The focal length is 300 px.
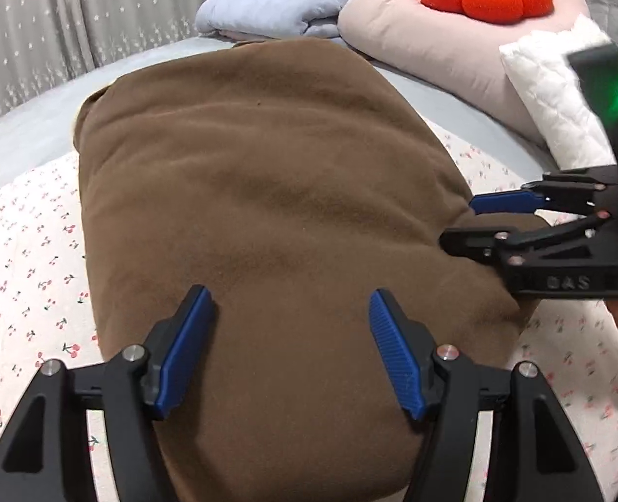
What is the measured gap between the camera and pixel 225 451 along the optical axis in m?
0.09

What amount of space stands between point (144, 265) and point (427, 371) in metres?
0.12

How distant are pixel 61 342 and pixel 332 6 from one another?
2.849 feet

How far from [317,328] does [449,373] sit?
58 mm

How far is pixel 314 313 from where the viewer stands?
122 millimetres

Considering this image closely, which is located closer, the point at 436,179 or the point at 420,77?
the point at 436,179

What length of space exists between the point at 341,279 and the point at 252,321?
42 millimetres

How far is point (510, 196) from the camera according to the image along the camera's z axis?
0.17 m

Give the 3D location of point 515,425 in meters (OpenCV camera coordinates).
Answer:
(0.053, 0.046, 0.054)

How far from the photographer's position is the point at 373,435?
0.09 meters

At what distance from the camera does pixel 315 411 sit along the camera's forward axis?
98 mm

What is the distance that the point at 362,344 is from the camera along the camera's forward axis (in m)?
0.11

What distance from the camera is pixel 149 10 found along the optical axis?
4.395 ft

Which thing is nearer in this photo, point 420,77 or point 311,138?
point 311,138

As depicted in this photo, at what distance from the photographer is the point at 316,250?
13.6cm

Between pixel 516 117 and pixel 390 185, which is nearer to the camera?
pixel 390 185

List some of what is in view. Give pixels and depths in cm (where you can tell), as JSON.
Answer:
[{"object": "folded brown fleece garment", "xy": [254, 203], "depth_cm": 14.2}, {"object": "white quilted pillow", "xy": [547, 95]}, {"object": "pink pillow", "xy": [426, 42], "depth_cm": 45.2}, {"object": "folded grey-blue blanket", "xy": [269, 8], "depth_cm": 66.8}]

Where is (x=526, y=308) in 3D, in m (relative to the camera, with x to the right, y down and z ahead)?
(0.114, 0.033, 0.127)
